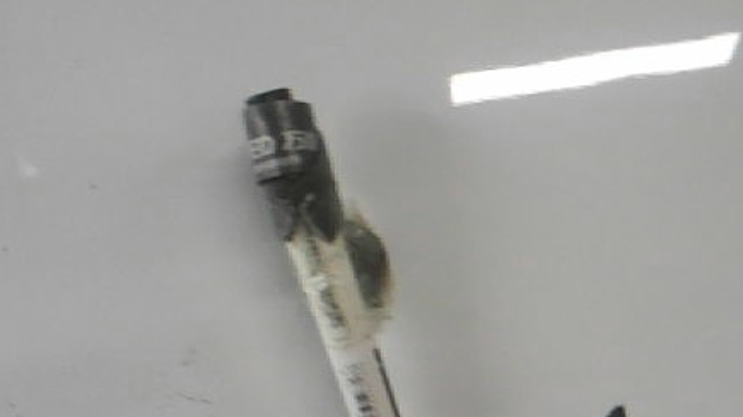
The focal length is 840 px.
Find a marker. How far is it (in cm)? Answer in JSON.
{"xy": [340, 258], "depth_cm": 24.1}
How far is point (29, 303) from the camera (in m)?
0.257
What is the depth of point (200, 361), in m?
0.267
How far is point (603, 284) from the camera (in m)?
0.274
